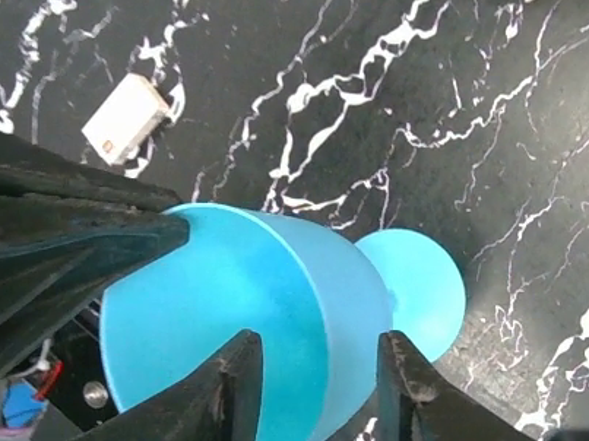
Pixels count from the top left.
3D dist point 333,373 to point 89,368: 34.7 cm
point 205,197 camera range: 43.3 cm
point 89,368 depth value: 47.0 cm
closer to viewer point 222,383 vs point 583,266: point 222,383
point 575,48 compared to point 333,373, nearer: point 333,373
